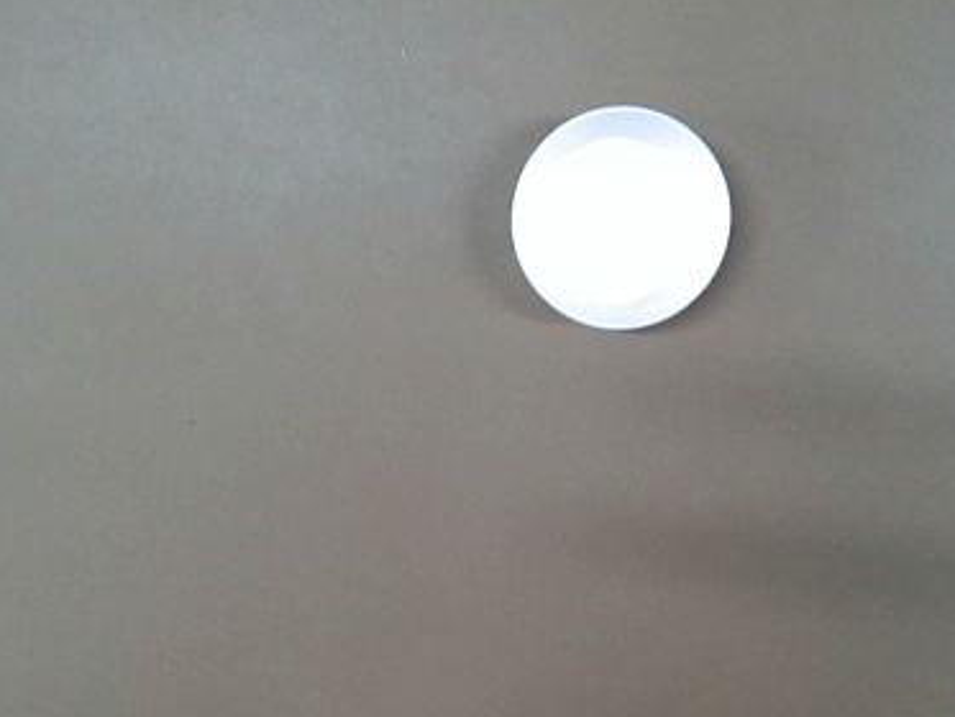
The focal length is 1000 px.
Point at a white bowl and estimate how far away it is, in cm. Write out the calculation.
Location: (618, 216)
Edge pixels: (620, 106), (620, 329)
Span in pixels = 329 - 106 = 223 px
Real span ≈ 12.4 cm
Distance from the camera = focal length * real span / span in pixels = 1000 * 12.4 / 223 = 55.6 cm
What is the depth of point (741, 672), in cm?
64.0
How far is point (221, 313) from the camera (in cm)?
60.7
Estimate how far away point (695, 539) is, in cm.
62.4
